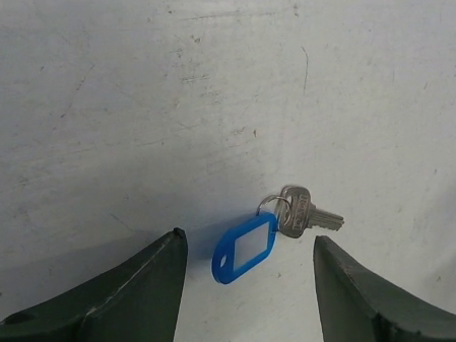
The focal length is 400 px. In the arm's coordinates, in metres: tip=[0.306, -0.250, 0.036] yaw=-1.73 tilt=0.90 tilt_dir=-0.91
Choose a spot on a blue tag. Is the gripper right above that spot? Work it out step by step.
Blue tag: at (235, 258)
Where the gripper would land: (229, 233)
Offset right in the picture ≈ 0.004 m
Offset up in the picture ≈ -0.013 m
Picture right, in the arm's axes = (cos(yaw), sin(yaw)) = (cos(-1.73), sin(-1.73)) = (-0.159, -0.987)
Picture up, in the arm's axes = (-sin(yaw), cos(yaw)) = (0.987, -0.159)
Move = offset right × picture right + offset up × picture up = 0.004 × (-0.159, -0.987) + (-0.013) × (0.987, -0.159) = (-0.013, -0.002) m
Target = tip + move = (0.306, -0.250) + (-0.013, -0.002) = (0.293, -0.252) m
Length of the move = √((-0.013)² + (-0.002)²) = 0.013 m
Lined up (within 0.02 m)? 0.013 < 0.02, so yes
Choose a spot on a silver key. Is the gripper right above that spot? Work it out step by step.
Silver key: at (302, 216)
Where the gripper would land: (229, 233)
Offset right in the picture ≈ 0.051 m
Offset up in the picture ≈ -0.006 m (measured in the arm's xy plane; from this camera angle, the point appears above the landing spot)
Picture right, in the arm's axes = (cos(yaw), sin(yaw)) = (cos(-1.73), sin(-1.73)) = (-0.159, -0.987)
Picture up, in the arm's axes = (-sin(yaw), cos(yaw)) = (0.987, -0.159)
Move = offset right × picture right + offset up × picture up = 0.051 × (-0.159, -0.987) + (-0.006) × (0.987, -0.159) = (-0.014, -0.049) m
Target = tip + move = (0.306, -0.250) + (-0.014, -0.049) = (0.292, -0.299) m
Length of the move = √((-0.014)² + (-0.049)²) = 0.051 m
Lined up (within 0.02 m)? 0.051 ≥ 0.02, so no
